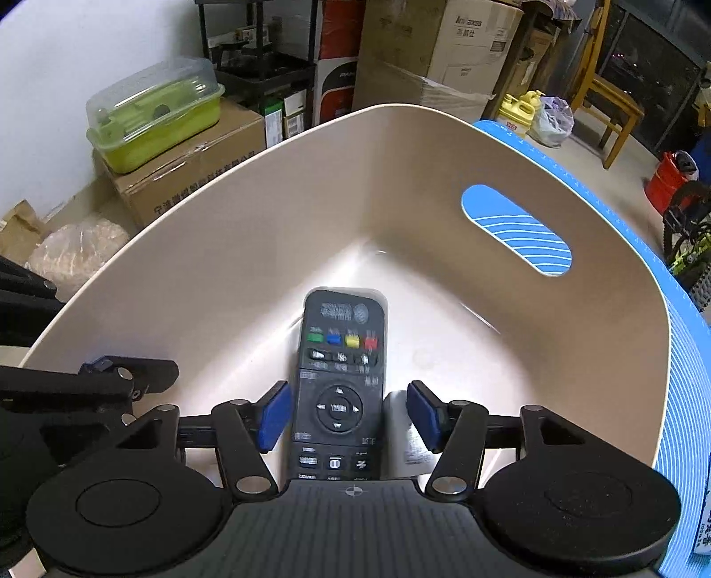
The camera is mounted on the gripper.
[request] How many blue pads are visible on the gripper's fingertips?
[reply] Two
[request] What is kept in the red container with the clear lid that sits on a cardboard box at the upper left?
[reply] The container with the clear lid is green, not red, and what it holds isn't clear.
[request] Which of these two is further from the camera: point (186,62), point (369,245)?
[reply] point (186,62)
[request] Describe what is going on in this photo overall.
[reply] A black robotic gripper with blue-tipped fingers is reaching into a beige plastic bin that holds a dark handheld device with buttons and a white object. The bin rests on a blue surface with thin white lines. Cardboard boxes, a shelf and a wooden chair can be seen in the room behind it.
[request] Is the remote near (339,378) less than 7.5 centimeters away from where the picture was taken? (Y/N)
[reply] N
[request] How far back from the lens is point (214,237)? [cm]
[reply] 13.4
